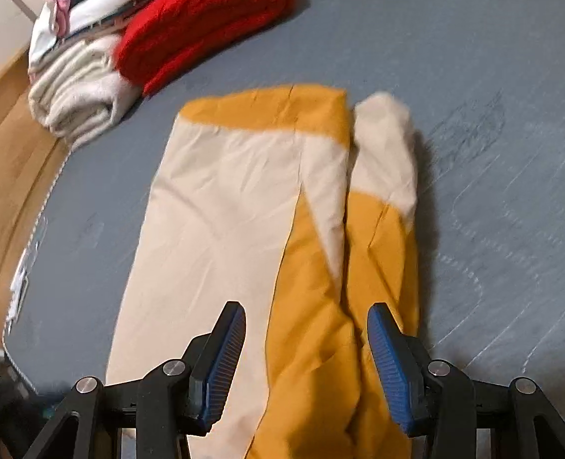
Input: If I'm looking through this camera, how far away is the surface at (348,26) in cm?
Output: Estimated at 51.6 cm.
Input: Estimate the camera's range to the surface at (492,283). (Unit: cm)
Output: It's 21.4 cm away.
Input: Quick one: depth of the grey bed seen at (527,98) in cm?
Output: Somewhere near 25.8 cm.
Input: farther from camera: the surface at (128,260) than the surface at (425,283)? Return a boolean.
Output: true
